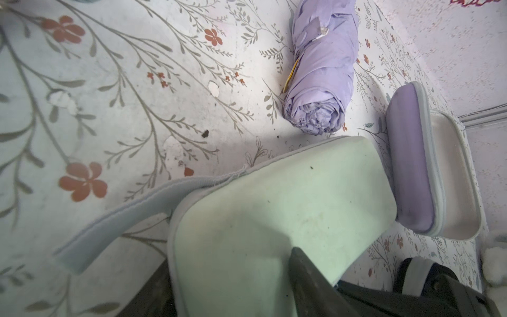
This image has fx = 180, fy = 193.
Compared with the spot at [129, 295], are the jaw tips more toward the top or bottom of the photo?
top
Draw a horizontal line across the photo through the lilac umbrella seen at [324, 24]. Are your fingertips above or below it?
below
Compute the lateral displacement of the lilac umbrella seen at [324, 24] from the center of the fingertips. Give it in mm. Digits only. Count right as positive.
+71
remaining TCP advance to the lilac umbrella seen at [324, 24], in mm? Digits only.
119
